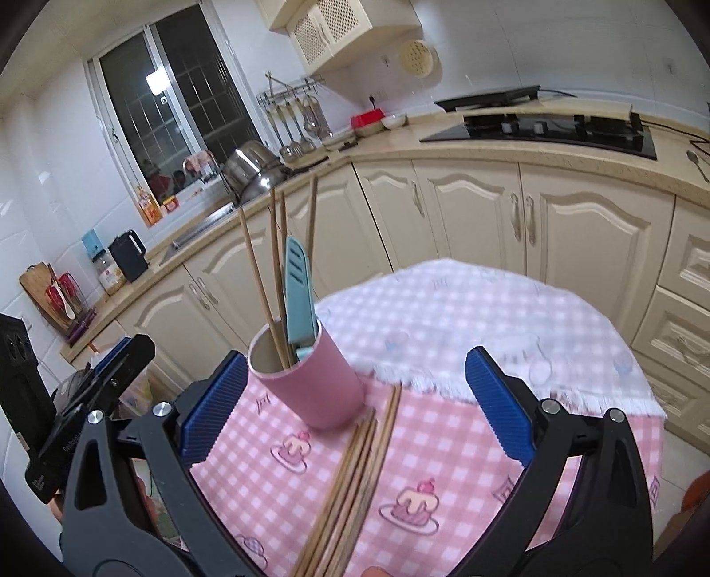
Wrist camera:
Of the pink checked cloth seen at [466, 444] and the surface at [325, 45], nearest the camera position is the pink checked cloth seen at [466, 444].
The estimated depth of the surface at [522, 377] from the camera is 0.222 metres.
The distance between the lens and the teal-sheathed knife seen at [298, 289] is 0.242 metres.
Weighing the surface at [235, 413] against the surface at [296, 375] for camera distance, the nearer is the surface at [296, 375].
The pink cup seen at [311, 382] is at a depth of 0.219 metres.
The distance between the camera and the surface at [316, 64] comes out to 1.285 metres.
